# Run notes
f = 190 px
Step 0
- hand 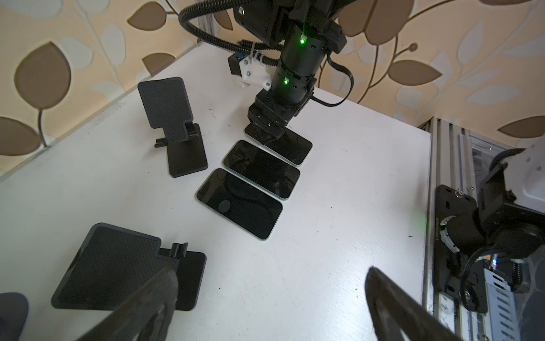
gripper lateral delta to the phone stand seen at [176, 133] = left by 0.16 metres
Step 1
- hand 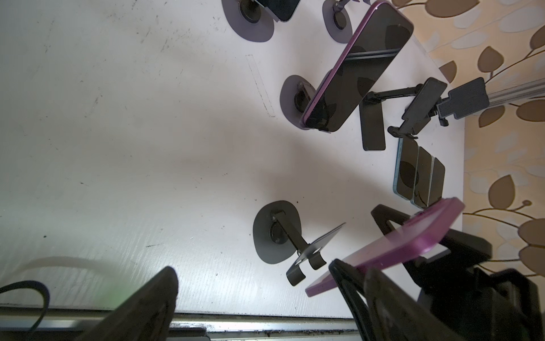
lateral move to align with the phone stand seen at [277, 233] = right by 0.01 metres
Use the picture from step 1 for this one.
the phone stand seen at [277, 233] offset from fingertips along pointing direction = 0.14 metres
